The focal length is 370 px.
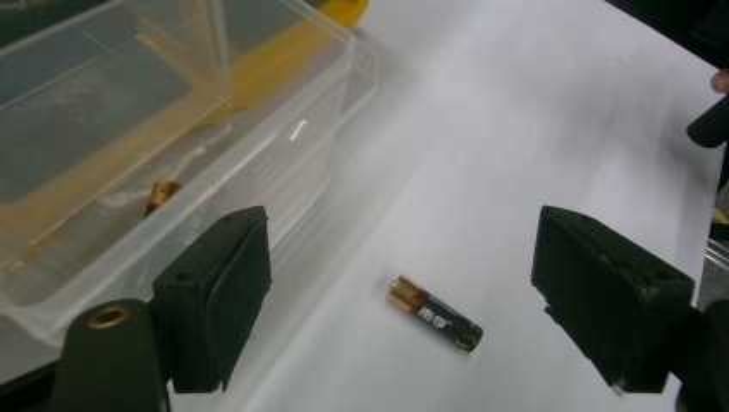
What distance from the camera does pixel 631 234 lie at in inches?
9.84

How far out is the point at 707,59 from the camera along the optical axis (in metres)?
0.372

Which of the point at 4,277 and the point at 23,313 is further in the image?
the point at 4,277

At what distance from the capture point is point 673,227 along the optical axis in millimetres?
260

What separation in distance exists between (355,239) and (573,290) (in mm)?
137

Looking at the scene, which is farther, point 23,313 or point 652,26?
point 652,26

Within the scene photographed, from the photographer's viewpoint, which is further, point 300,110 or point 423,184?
point 423,184

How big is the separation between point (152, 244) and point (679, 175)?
356 mm

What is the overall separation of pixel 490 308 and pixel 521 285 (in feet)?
0.085

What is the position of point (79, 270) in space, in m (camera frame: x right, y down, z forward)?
(-0.131, 0.030, 0.171)

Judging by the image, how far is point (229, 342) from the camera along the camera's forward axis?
7.2 centimetres

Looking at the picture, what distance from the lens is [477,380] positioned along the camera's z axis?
18.7cm

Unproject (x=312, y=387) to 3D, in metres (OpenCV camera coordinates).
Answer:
(-0.024, 0.083, 0.170)

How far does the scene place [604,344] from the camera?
71 mm

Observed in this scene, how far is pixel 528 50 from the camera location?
0.320 metres

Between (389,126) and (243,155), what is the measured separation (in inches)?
6.49

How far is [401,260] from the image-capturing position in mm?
208
